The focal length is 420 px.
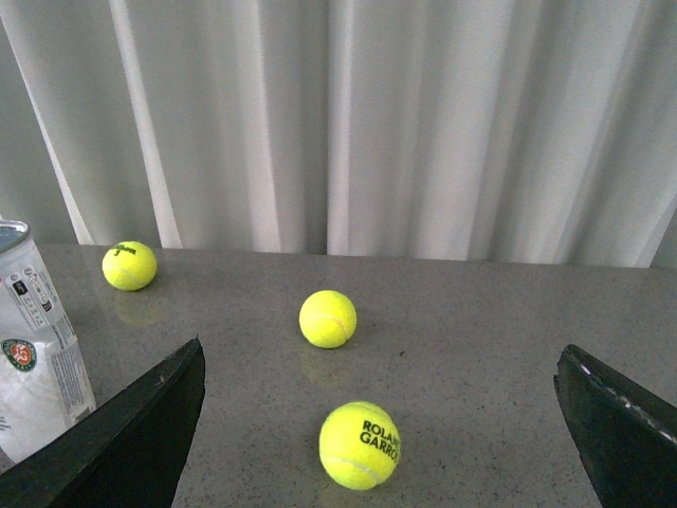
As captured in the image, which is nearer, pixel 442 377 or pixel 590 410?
pixel 590 410

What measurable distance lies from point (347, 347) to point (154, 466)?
439mm

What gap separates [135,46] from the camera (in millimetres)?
530

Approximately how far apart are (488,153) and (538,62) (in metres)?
0.137

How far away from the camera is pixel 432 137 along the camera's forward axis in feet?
2.043

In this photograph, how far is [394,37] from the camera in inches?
21.70

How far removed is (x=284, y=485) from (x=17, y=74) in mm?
646

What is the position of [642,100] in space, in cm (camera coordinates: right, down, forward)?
(43.2, -22.7, 59.4)

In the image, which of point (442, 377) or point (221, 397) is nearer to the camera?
point (221, 397)

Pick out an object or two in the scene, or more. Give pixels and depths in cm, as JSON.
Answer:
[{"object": "can", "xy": [37, 360], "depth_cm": 30.5}]

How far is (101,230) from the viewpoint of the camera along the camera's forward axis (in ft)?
2.304

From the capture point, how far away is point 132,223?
0.731m

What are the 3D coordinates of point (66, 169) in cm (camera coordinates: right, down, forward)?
(-40.9, -13.4, 62.5)

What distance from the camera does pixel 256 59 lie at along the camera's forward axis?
549 mm

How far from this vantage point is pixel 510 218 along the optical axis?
0.714m

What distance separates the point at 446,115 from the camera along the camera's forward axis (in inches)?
23.49

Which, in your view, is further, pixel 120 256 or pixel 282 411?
pixel 120 256

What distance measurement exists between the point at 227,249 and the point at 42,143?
321 millimetres
